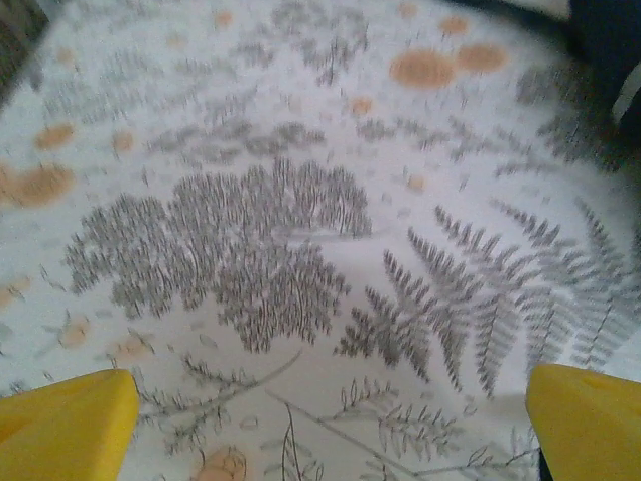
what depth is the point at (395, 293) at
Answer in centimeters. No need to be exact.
18
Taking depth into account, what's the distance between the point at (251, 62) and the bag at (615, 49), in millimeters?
210
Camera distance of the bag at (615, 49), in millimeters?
190
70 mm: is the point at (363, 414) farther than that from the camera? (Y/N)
Y
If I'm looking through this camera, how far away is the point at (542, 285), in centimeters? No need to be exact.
18
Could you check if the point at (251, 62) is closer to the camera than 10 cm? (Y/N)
N
